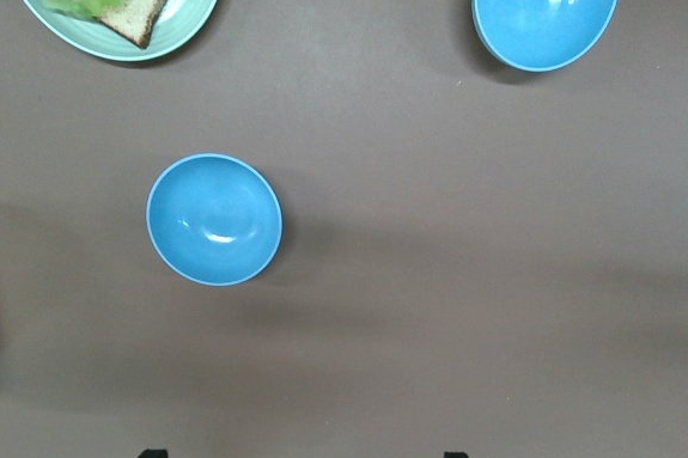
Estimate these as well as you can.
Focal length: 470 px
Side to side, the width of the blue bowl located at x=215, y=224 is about 13.3 centimeters.
